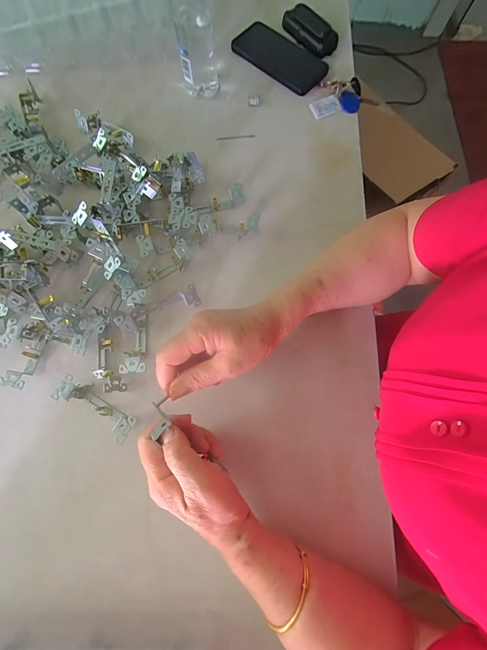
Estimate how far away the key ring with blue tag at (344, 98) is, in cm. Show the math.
Edges: (312, 113), (379, 102)
Real size across the view: about 11.2 cm
Size in pixels = sqrt((379 - 312)^2 + (113 - 102)^2) = 68 px
Focal length: about 280 px
Depth = focal length * real size / size in pixels = 280 * 11.2 / 68 = 46.1 cm
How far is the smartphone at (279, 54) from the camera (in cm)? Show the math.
Edges: (241, 32), (319, 84)
Real size across the view: about 15.6 cm
Size in pixels = sqrt((319 - 241)^2 + (84 - 32)^2) = 94 px
Depth = focal length * real size / size in pixels = 280 * 15.6 / 94 = 46.5 cm
